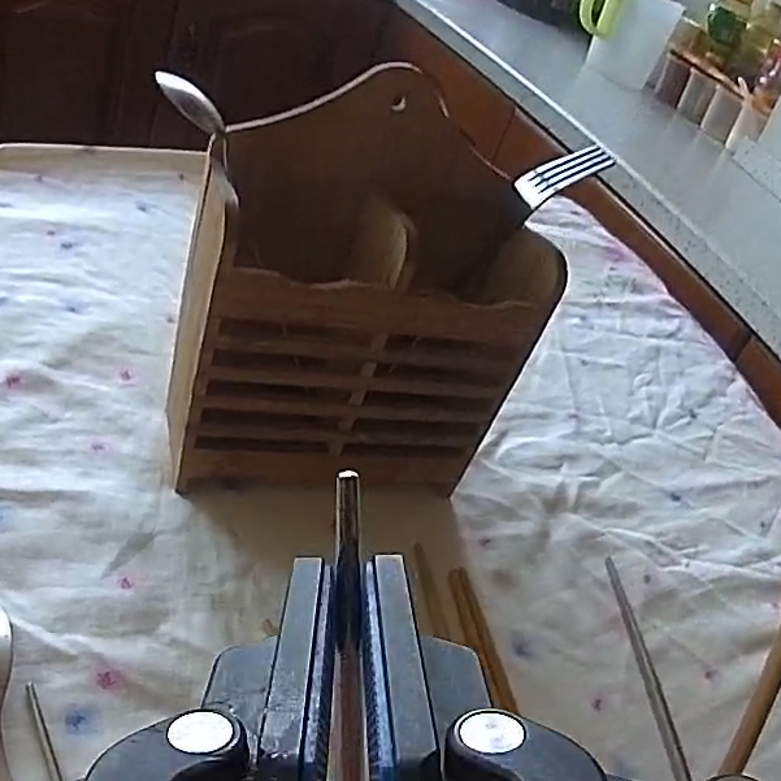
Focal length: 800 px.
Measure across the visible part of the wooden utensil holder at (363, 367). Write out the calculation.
True span: about 19.3 cm
Opposite edges: (380, 64), (395, 487)
Apparent span = sqrt((395 - 380)^2 + (487 - 64)^2) = 423 px
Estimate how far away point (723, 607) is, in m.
0.384
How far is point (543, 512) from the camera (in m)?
0.406
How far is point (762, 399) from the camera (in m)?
0.613
